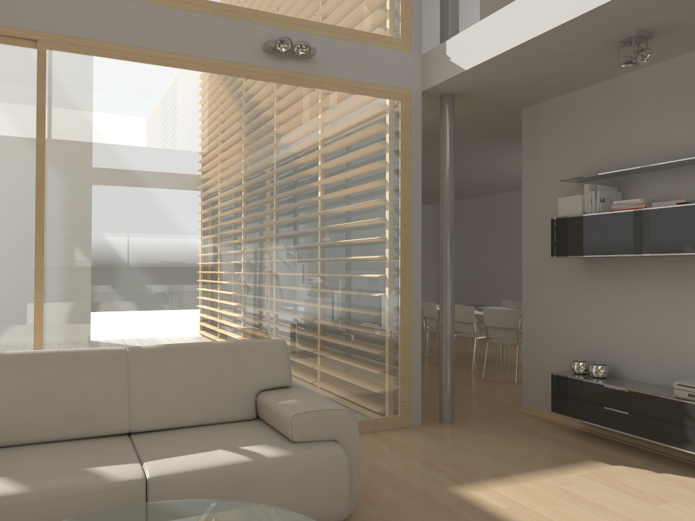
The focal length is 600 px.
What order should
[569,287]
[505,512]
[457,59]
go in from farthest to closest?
[569,287] > [457,59] > [505,512]

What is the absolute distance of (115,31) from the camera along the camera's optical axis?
3.87 metres

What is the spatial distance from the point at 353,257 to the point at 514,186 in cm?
654

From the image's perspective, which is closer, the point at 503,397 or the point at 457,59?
the point at 457,59

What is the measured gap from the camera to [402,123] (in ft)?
15.8

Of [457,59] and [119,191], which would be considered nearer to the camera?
[119,191]

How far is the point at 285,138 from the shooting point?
4.37 metres

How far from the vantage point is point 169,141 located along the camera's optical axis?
4.01m

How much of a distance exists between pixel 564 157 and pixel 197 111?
2937 mm

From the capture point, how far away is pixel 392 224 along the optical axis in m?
4.76

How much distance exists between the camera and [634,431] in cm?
398

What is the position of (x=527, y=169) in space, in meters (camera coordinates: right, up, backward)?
(1.59, 0.80, -5.35)

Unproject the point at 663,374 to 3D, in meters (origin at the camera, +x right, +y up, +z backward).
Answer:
(2.17, -0.78, -4.13)

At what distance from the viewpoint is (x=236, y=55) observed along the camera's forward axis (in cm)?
421

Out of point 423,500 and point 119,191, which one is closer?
point 423,500

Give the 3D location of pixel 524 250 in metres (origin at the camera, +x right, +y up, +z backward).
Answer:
(1.58, 0.09, -5.36)

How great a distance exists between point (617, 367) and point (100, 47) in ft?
13.9

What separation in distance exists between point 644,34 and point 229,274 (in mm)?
3043

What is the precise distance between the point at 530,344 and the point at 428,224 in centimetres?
815

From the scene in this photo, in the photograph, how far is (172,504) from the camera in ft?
7.40

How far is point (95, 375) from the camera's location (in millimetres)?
2998

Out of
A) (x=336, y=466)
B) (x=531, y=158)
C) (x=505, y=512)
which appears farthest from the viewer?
(x=531, y=158)

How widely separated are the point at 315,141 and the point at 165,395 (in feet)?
7.25
